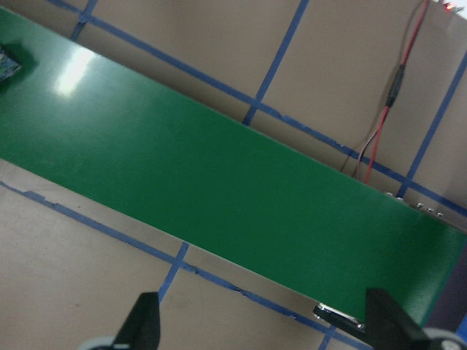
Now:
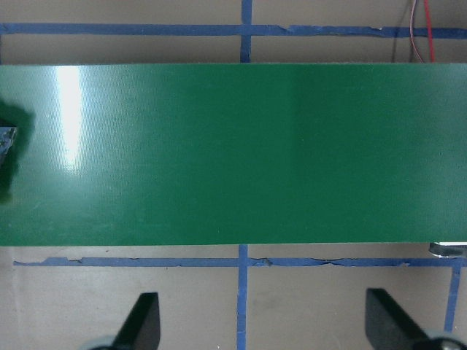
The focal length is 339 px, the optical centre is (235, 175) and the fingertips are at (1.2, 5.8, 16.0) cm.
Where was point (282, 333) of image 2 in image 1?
[180, 332]
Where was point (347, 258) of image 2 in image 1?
[254, 294]
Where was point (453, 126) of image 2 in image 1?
[356, 228]
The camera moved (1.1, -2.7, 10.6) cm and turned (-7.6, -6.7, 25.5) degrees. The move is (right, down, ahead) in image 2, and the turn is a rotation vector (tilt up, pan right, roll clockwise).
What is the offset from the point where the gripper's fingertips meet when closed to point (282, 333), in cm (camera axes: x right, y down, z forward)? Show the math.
Match in image 1: (180, 332)
Lens distortion: small
With the camera's turn undone = (180, 332) rotated by (7.6, 6.7, -25.5) degrees = (280, 281)
Disparity in y = 281 - 333 = -52 px
Pixels from centre = 281 - 175 = 106 px
Depth = (focal length · move down - pixels from centre · move ahead) / disparity = (339 · (-2.7) - 106 · 10.6) / (-52) = (-915.3 - 1123.6) / (-52) = -2038.9 / (-52) = 39.2 cm
Right of the camera = (x - centre x) · depth / focal length = (282 - 235) · 39.2 / 339 = 5.4 cm
Down from the camera = (y - centre y) · depth / focal length = (333 - 175) · 39.2 / 339 = 18.3 cm
Offset = (right, down, depth) - fingertips = (5.4, 18.3, 39.2) - (1.2, 5.8, 16.0) = (4.2, 12.5, 23.2) cm
Between the fingers? no
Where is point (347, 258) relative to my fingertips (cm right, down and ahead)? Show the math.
Match in image 1: (254, 294)
Lens distortion: small
With the camera's turn undone = (254, 294) rotated by (7.6, 6.7, -25.5) degrees = (331, 221)
Disparity in y = 221 - 258 = -37 px
Pixels from centre = 221 - 175 = 46 px
Depth = (focal length · move down - pixels from centre · move ahead) / disparity = (339 · (-2.7) - 46 · 10.6) / (-37) = (-915.3 - 487.6) / (-37) = -1402.9 / (-37) = 37.9 cm
Right of the camera = (x - centre x) · depth / focal length = (347 - 235) · 37.9 / 339 = 12.5 cm
Down from the camera = (y - centre y) · depth / focal length = (258 - 175) · 37.9 / 339 = 9.3 cm
Offset = (right, down, depth) - fingertips = (12.5, 9.3, 37.9) - (1.2, 5.8, 16.0) = (11.3, 3.5, 21.9) cm
Between the fingers? no
